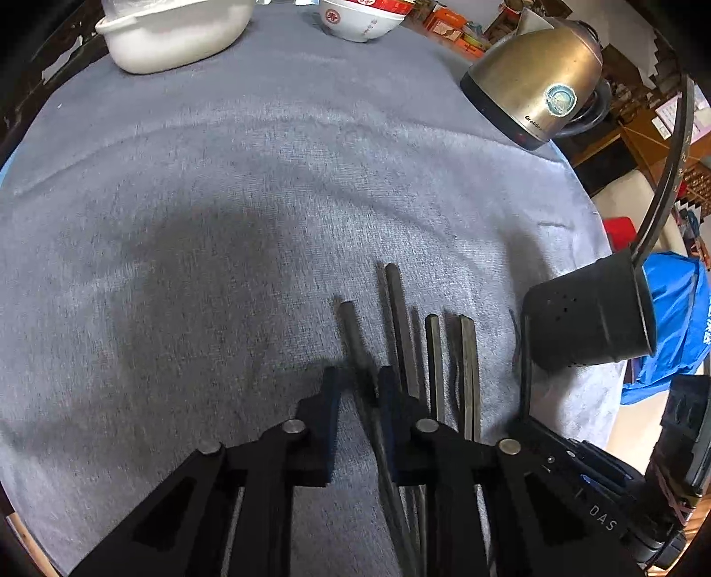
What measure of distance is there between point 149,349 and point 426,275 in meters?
0.15

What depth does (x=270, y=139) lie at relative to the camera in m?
0.15

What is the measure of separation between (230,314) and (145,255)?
0.06 m

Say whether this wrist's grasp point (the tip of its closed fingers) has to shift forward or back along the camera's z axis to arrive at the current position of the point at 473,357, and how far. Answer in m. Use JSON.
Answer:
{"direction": "forward", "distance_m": 0.020}

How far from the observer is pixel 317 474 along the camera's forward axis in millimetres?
67

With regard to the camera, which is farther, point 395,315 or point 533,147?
point 533,147

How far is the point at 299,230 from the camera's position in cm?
13.9

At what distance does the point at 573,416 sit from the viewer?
0.610 ft

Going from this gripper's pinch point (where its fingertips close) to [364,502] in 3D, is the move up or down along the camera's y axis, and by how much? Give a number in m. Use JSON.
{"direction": "down", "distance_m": 0.067}

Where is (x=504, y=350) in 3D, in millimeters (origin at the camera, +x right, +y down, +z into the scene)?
(103, 32, 166)

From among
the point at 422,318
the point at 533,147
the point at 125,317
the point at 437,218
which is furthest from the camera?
the point at 533,147

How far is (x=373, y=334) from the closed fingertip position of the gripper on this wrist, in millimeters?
23

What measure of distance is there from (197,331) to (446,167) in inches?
8.31

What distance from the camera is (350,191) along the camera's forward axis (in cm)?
15.6

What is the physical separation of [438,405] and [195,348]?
12.6 cm

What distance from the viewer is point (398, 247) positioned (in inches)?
6.15

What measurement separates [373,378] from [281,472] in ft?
0.25

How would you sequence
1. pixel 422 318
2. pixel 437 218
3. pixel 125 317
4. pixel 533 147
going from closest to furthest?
1. pixel 125 317
2. pixel 422 318
3. pixel 437 218
4. pixel 533 147

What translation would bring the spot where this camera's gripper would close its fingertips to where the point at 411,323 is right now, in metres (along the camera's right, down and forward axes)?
(0.031, -0.025, 0.016)

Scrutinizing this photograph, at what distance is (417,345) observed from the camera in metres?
0.14

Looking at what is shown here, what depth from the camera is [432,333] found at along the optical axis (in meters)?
0.14

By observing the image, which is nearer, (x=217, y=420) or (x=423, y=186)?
(x=217, y=420)

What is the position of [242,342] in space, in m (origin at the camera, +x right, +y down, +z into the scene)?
(-0.051, 0.017, 0.117)

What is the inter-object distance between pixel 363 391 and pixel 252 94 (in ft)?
0.73

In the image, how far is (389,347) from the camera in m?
0.14

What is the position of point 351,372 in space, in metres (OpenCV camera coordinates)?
(-0.002, 0.033, 0.130)
